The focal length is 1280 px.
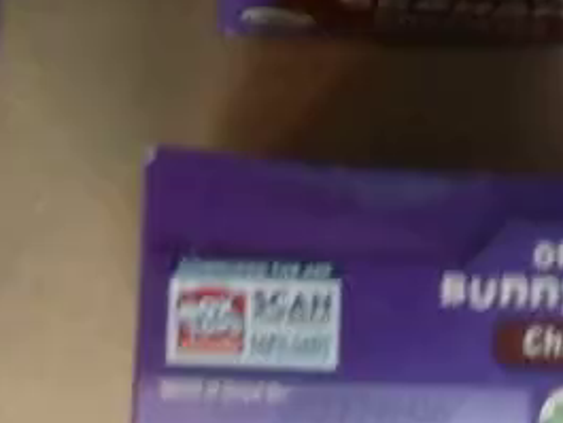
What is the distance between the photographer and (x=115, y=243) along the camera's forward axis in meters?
0.386

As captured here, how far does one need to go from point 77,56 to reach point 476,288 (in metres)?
0.232

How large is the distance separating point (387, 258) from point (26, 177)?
0.221 meters

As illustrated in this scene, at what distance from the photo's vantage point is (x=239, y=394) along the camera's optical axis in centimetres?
18.4

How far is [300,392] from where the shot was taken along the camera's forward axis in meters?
0.184

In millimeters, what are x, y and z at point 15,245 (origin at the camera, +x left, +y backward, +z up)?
(80, -384, -10)

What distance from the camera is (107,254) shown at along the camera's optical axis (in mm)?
386

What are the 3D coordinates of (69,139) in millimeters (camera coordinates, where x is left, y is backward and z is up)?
(64, -388, 22)

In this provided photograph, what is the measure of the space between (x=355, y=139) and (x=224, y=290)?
0.702 feet

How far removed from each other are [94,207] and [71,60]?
0.149 ft

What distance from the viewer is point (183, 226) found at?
7.35 inches

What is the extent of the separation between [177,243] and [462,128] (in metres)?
0.224

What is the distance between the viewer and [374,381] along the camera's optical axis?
18.5 cm

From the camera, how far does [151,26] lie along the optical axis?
1.287ft

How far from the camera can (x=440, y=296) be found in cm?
18.5

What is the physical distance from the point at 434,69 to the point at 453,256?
0.219 m

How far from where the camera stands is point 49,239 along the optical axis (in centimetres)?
38.5

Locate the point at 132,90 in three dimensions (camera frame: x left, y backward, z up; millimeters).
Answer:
(46, -390, 37)
